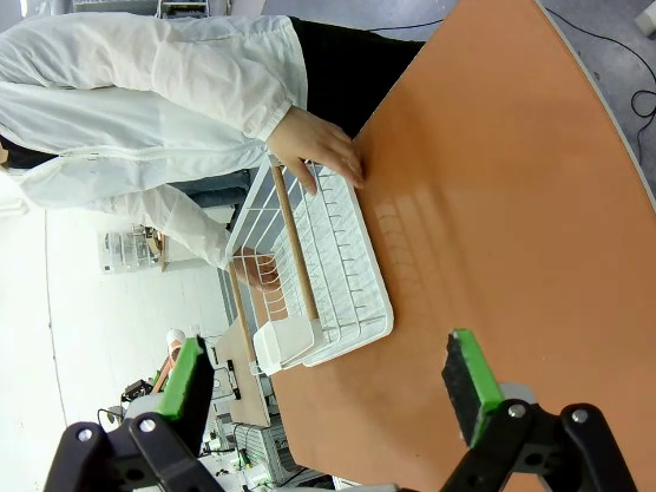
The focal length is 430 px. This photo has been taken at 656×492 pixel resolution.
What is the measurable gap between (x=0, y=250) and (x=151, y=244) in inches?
58.82

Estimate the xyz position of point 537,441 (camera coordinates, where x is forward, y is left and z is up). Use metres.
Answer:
(0.087, -0.050, -0.047)

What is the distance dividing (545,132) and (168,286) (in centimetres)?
374.6

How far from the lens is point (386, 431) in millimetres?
697

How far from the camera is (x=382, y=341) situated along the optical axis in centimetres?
68.5

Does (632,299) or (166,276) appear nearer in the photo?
(632,299)

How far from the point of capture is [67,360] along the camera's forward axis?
2995mm

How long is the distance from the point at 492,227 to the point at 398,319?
0.804 feet

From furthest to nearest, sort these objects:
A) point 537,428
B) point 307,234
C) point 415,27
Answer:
1. point 415,27
2. point 307,234
3. point 537,428

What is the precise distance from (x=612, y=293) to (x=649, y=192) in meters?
0.094

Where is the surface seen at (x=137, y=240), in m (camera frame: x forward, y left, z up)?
(3.731, 1.782, 0.051)

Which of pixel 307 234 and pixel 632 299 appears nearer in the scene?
pixel 632 299

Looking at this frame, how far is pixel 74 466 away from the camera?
0.076 metres

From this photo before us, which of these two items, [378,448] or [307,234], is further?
[307,234]

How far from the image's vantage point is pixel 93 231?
3.575 meters

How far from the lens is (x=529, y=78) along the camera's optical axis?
14.72 inches

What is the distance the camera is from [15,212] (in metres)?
3.258

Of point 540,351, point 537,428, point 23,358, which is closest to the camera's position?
point 537,428

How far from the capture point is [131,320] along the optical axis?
3.402 meters

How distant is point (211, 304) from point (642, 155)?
356.1 centimetres

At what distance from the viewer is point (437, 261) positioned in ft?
1.782

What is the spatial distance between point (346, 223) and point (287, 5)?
2.767 m

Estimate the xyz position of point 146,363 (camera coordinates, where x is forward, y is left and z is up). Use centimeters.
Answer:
(329.8, 153.0, -99.7)
